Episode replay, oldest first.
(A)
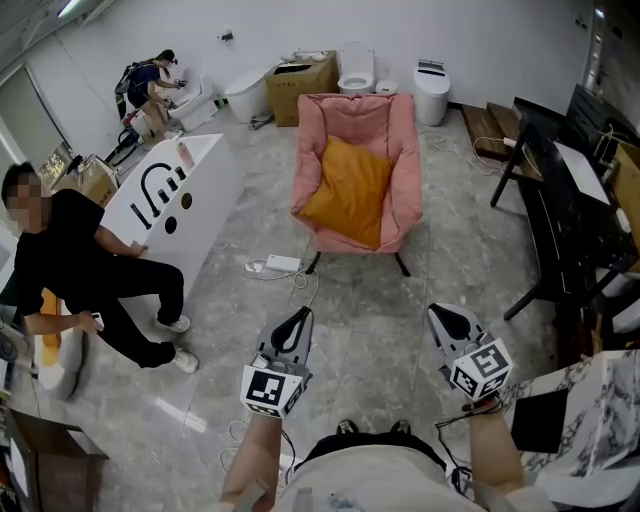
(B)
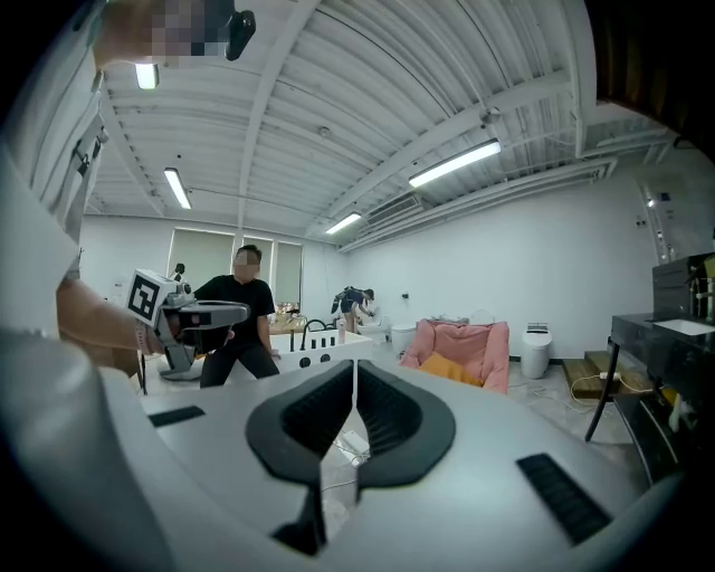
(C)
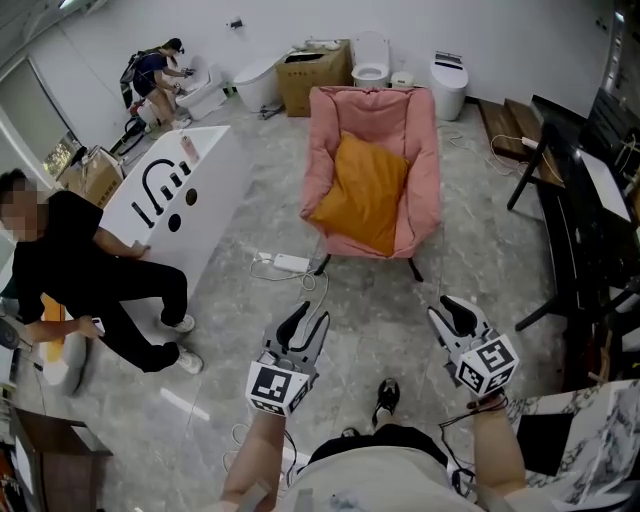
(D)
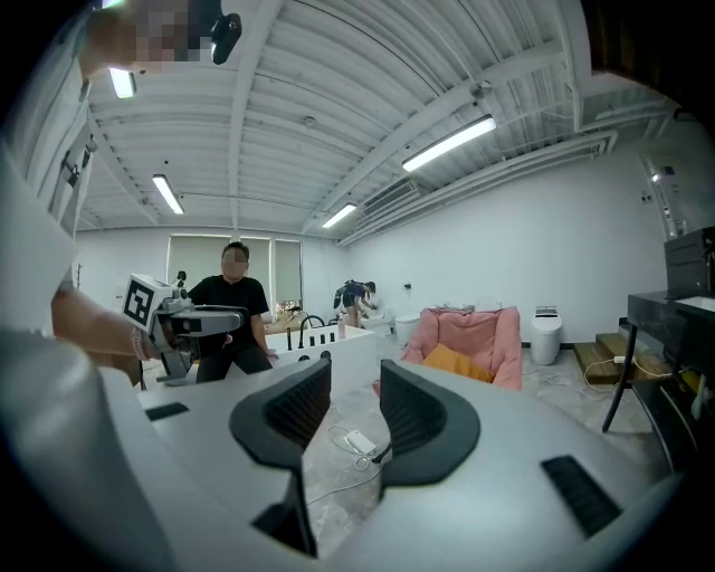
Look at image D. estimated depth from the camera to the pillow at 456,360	0.75 m.
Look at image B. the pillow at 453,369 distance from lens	0.81 m.
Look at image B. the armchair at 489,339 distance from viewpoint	0.89 m.
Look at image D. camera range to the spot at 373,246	4.45 m.
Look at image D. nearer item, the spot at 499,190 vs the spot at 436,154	The spot at 436,154.
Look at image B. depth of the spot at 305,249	4.80 m.
